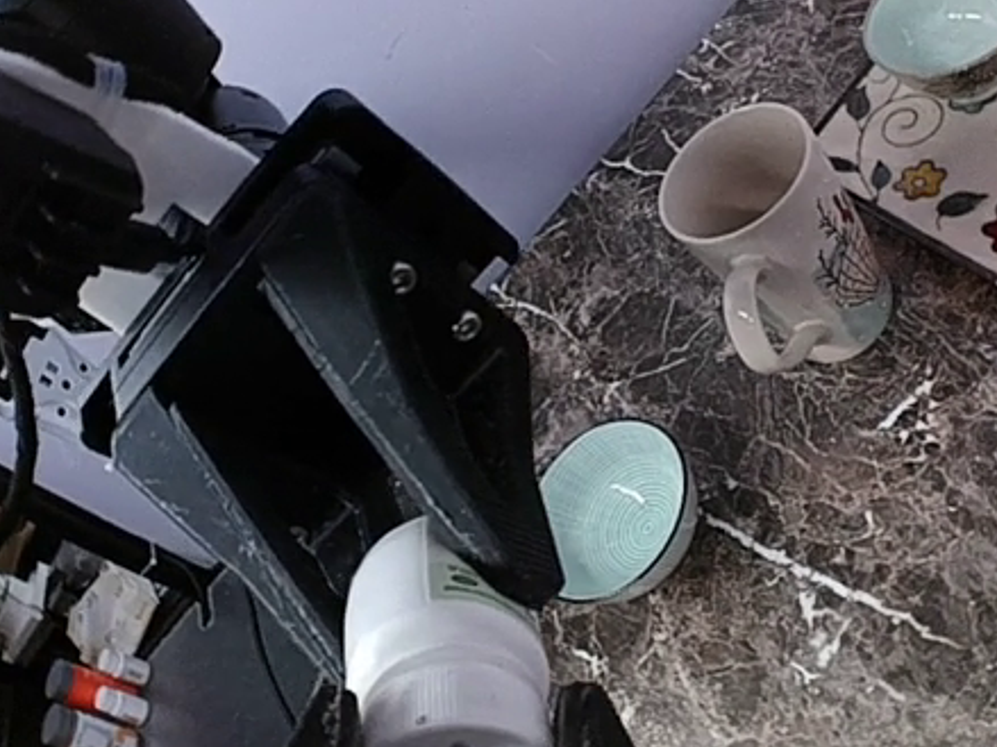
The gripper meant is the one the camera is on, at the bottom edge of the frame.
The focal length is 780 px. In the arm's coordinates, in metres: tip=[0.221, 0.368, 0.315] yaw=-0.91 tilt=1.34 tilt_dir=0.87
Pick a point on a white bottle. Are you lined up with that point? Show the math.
White bottle: at (443, 657)
Spot straight below the gripper: (458, 719)
Error right in the image ~ 0.002 m
Error up in the image ~ 0.007 m
Image right, in the arm's axes = (cos(yaw), sin(yaw)) = (cos(-0.91), sin(-0.91)) = (0.614, -0.790)
Image up, in the arm's axes = (-sin(yaw), cos(yaw)) = (0.790, 0.614)
Move = error right * image right + error up * image up = 0.002 * (0.614, -0.790) + 0.007 * (0.790, 0.614) = (0.007, 0.003) m
Target = tip + move = (0.221, 0.368) + (0.007, 0.003) = (0.228, 0.371) m
Length of the move = sqrt(0.007**2 + 0.003**2) = 0.008 m
Lined up (within 0.02 m)? 0.008 < 0.02, so yes
